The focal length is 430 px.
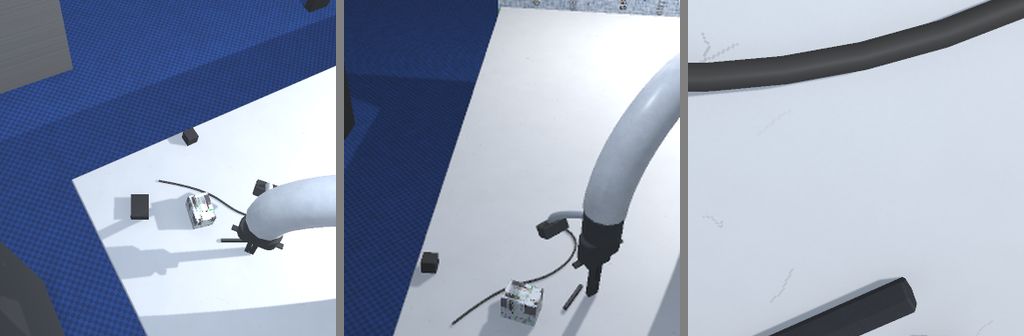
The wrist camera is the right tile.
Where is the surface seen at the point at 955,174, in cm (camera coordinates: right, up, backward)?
(2.1, -0.1, -9.0)

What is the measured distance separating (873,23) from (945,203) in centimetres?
4.1

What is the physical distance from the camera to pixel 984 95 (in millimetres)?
82

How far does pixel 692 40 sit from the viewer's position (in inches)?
3.00

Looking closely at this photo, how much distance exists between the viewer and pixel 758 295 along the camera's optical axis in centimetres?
10.4

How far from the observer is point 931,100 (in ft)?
0.270

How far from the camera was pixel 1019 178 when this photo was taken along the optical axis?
91mm

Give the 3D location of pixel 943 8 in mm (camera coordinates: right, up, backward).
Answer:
(15, 28, -74)

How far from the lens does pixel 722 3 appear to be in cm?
7.3

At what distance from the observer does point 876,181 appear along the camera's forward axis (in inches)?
3.55

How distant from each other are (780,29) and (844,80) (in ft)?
0.045

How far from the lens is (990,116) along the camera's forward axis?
8.4 centimetres

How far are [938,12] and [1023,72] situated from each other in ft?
0.067

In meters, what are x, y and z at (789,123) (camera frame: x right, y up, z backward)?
(-0.012, 0.008, -0.084)

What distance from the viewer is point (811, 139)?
0.085 m
